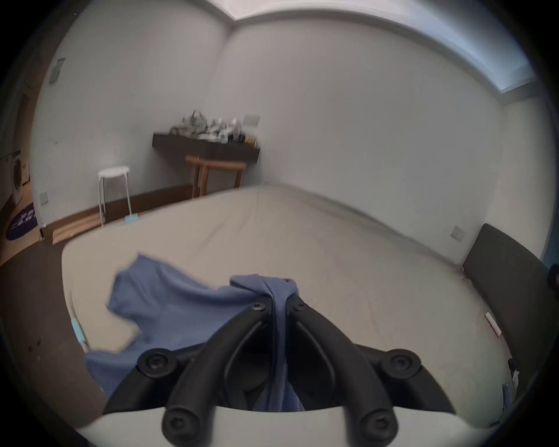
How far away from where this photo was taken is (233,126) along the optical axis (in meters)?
1.125

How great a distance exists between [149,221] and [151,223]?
0.020 metres

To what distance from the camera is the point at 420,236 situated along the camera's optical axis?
1078 millimetres

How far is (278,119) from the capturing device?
1.282 m

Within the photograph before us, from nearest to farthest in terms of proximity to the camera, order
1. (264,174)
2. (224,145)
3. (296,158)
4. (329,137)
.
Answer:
1. (224,145)
2. (329,137)
3. (296,158)
4. (264,174)

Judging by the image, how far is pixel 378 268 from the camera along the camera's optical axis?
1.848 feet

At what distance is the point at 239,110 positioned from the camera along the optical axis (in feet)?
4.543

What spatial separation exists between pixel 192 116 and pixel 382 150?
1804 millimetres

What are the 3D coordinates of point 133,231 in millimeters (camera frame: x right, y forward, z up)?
(-431, 362, -22)

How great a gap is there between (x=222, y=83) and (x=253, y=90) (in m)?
0.474

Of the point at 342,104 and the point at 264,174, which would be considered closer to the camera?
the point at 342,104

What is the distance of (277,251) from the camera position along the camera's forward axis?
0.499 m

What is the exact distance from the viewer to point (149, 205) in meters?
1.443

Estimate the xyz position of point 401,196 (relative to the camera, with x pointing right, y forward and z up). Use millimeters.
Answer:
(970, 1075, 222)

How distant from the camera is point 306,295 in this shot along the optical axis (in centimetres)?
36.7

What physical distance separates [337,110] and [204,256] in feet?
4.518

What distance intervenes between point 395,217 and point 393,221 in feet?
0.126

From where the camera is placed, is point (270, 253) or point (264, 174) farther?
point (264, 174)

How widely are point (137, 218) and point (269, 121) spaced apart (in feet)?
4.391

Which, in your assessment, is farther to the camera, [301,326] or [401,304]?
[401,304]

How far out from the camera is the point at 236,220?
60.4cm

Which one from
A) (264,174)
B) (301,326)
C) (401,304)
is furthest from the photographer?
(264,174)

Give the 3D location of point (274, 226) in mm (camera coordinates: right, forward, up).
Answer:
(-22, 644, -9)
